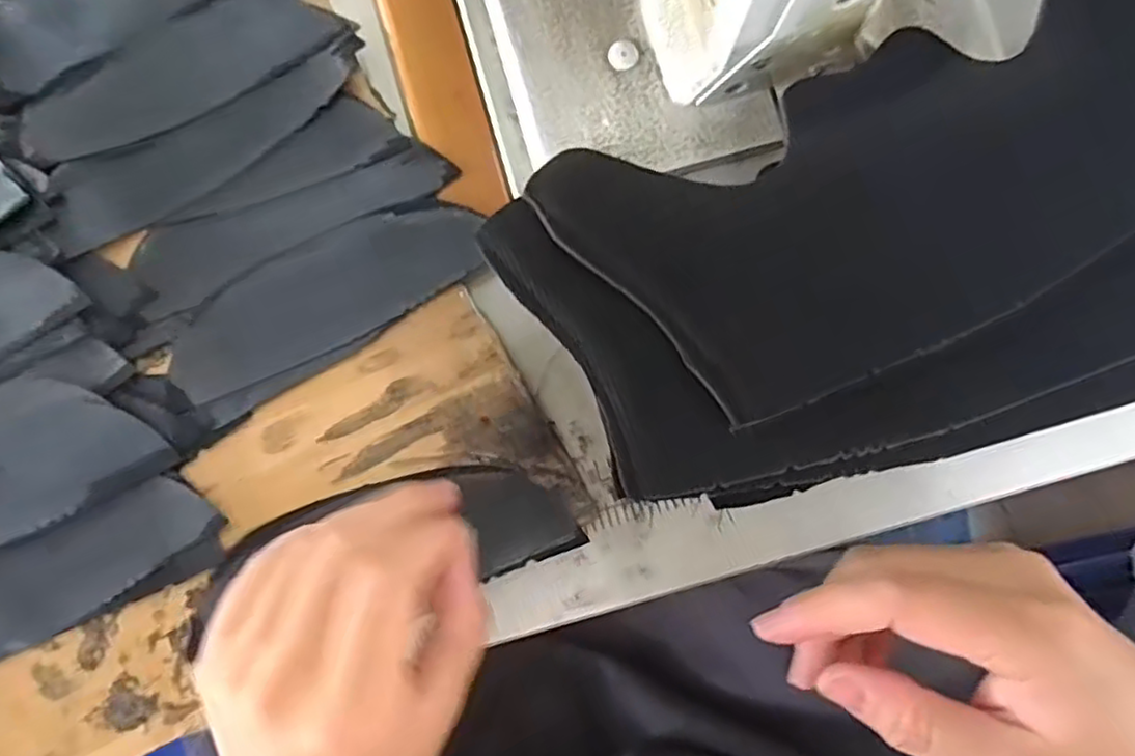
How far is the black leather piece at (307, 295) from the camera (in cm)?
28.8
